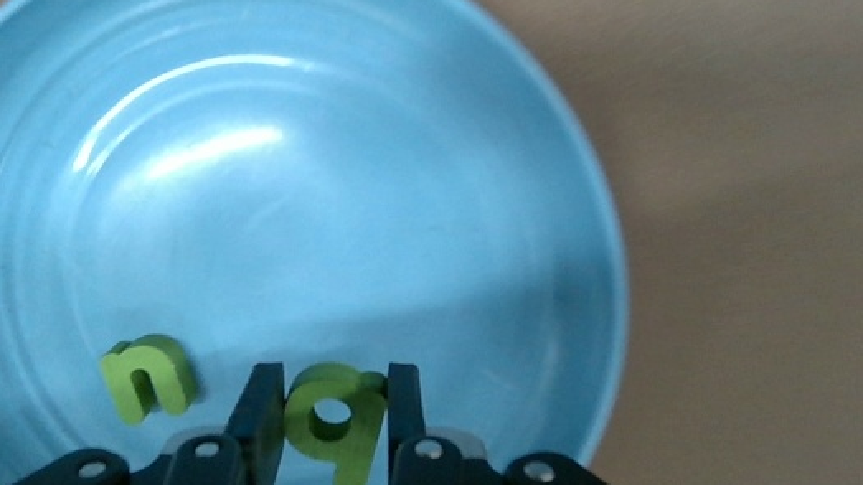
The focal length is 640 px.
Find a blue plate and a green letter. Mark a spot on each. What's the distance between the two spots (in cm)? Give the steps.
Blue plate: pixel (248, 142), depth ≈ 18.3 cm
Green letter: pixel (344, 444), depth ≈ 15.3 cm
Difference across the image ≈ 8.0 cm
Depth difference = 18.3 − 15.3 = 3.0 cm
Straight-line distance = √(difference across the image² + depth difference²) = √(8.0² + 3.0²) = 8.5 cm
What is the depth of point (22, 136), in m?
0.181
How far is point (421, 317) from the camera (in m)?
0.187
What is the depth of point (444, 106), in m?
0.175
